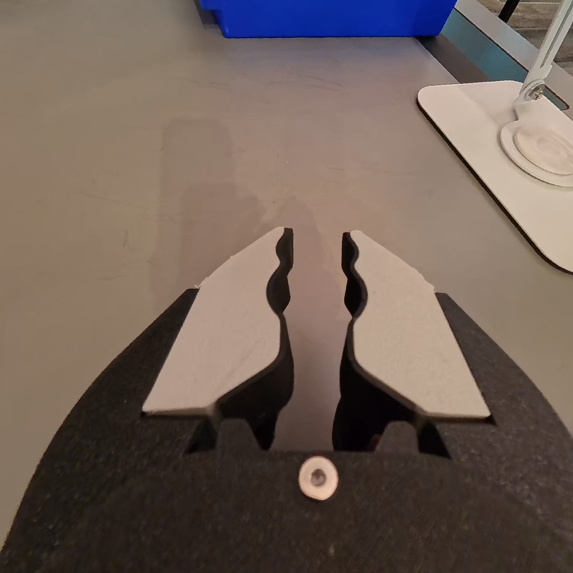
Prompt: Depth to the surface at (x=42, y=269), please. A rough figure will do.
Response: approx. 18 centimeters

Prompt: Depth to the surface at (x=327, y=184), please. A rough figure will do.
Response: approx. 23 centimeters

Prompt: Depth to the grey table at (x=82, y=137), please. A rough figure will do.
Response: approx. 23 centimeters

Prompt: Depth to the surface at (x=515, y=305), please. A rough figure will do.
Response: approx. 19 centimeters

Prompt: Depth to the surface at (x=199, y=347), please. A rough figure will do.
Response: approx. 8 centimeters

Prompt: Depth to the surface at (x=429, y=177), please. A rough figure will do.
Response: approx. 24 centimeters

